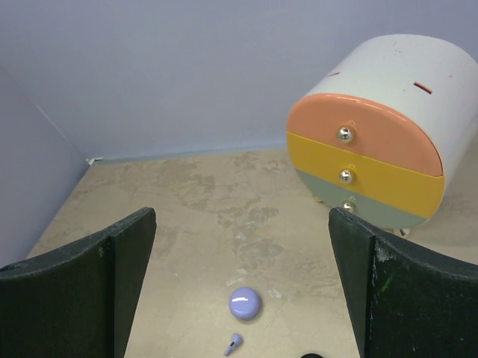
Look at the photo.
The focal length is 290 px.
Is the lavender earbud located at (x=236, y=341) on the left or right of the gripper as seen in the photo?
I'm going with left.
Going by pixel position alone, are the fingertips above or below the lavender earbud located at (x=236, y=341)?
In the picture, the fingertips are above the lavender earbud located at (x=236, y=341).
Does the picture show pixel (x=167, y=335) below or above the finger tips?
Pixel (x=167, y=335) appears below the finger tips in the picture.
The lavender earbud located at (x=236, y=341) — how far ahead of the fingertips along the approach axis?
Something like 0.2 inches.
